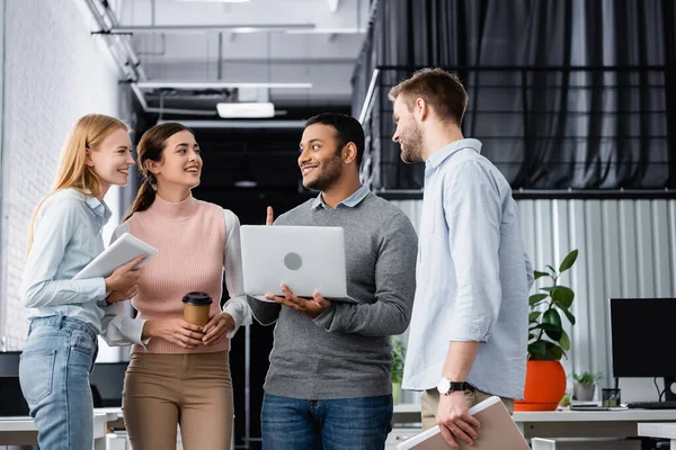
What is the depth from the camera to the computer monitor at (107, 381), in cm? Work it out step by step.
Edges: (109, 363), (109, 406)
Real size across the view ≈ 20.5 cm
Apparent size = 406 − 363 = 43 px
Focal length ≈ 980 px
Distance = focal length × real size ÷ apparent size = 980 × 20.5 ÷ 43 = 467.2 cm
